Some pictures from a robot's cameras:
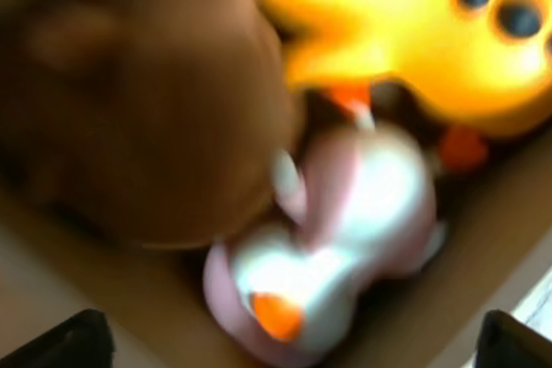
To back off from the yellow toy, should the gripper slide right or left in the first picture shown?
left
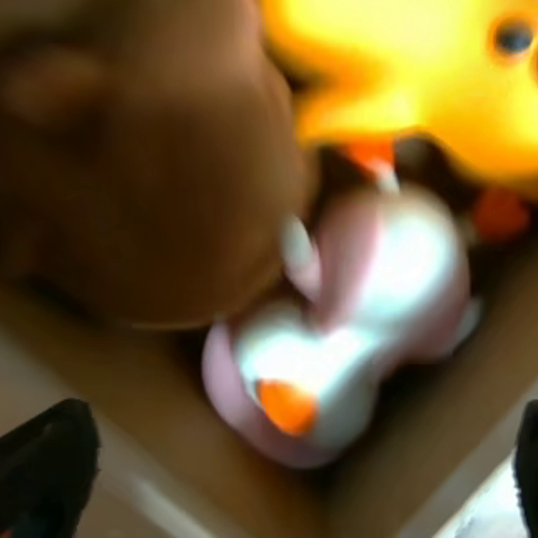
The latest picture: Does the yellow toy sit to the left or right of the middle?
right
